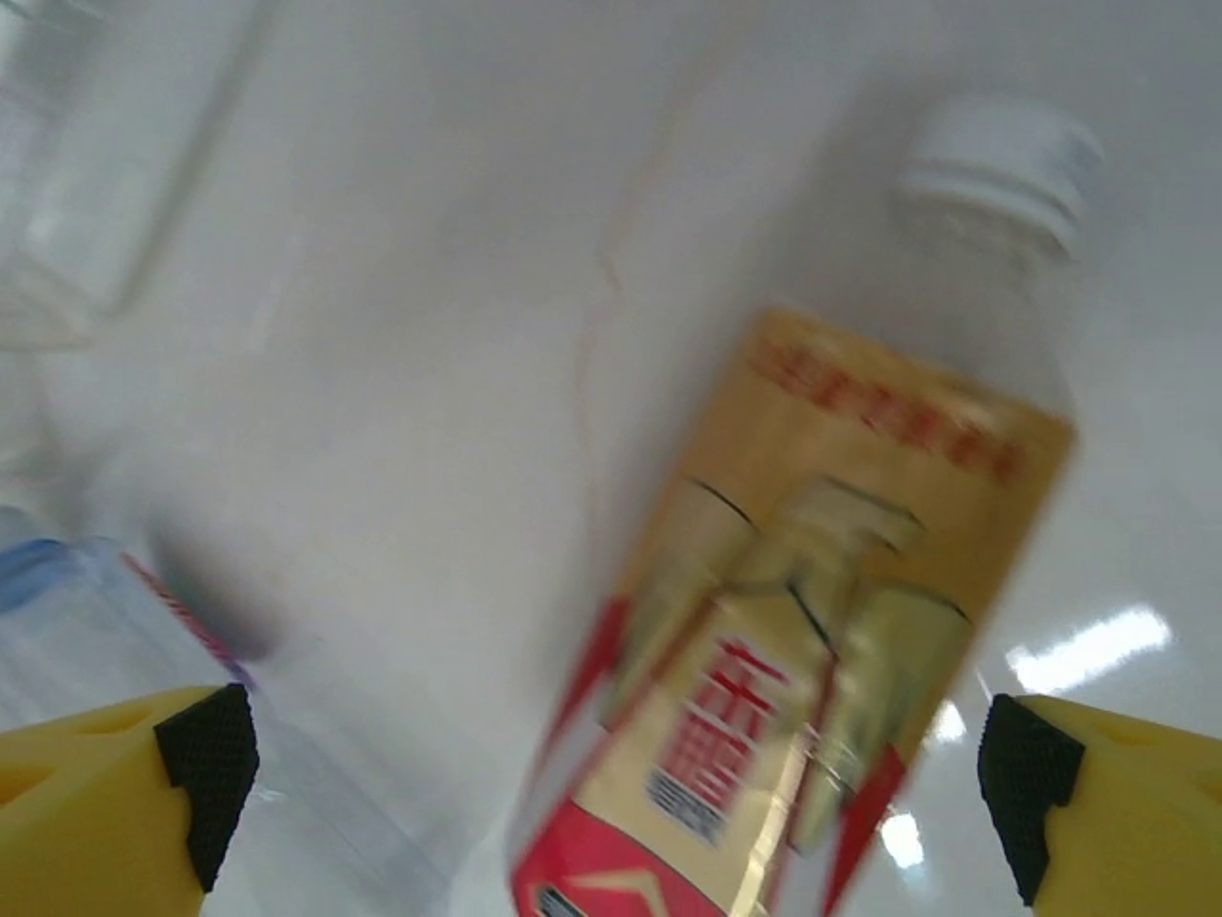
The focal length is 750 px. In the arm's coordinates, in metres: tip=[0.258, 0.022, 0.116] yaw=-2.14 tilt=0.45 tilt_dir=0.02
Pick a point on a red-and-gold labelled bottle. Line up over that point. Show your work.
Red-and-gold labelled bottle: pixel (823, 575)
Going straight down, the gripper lands at: (687, 610)
Offset right in the picture ≈ 0.024 m
Offset up in the picture ≈ 0.008 m
Picture right, in the arm's axes = (cos(yaw), sin(yaw)) = (cos(-2.14), sin(-2.14)) = (-0.539, -0.842)
Picture up, in the arm's axes = (-sin(yaw), cos(yaw)) = (0.842, -0.539)
Move = offset right × picture right + offset up × picture up = 0.024 × (-0.539, -0.842) + 0.008 × (0.842, -0.539) = (-0.006, -0.025) m
Goal = tip + move = (0.258, 0.022) + (-0.006, -0.025) = (0.252, -0.003) m
Distance to move = √((-0.006)² + (-0.025)²) = 0.026 m
Lined up already (within 0.02 m)? 0.026 ≥ 0.02, so no
